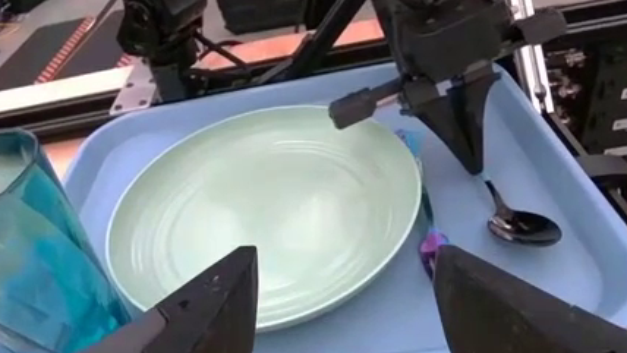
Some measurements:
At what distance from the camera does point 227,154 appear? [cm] The camera is 44.9cm from point 227,154.
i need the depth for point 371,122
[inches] Approximately 16.4in.
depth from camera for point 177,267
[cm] Roughly 36.4cm.
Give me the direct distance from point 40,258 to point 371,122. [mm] roughly 275mm
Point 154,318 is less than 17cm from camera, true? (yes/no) Yes
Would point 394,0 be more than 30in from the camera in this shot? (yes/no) No
